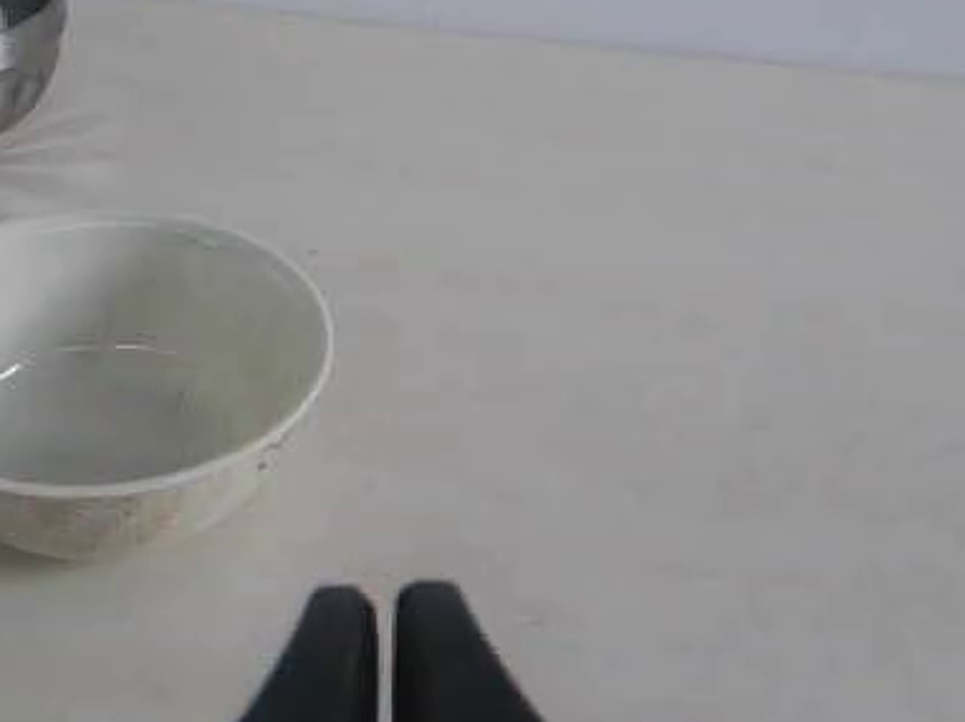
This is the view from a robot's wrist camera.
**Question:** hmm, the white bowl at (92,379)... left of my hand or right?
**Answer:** Left

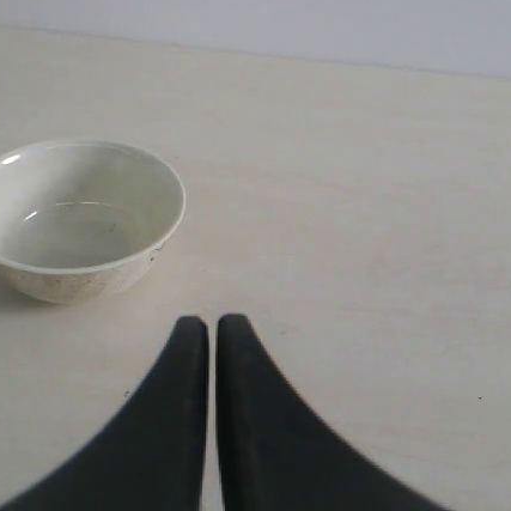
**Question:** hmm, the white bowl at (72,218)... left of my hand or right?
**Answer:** Left

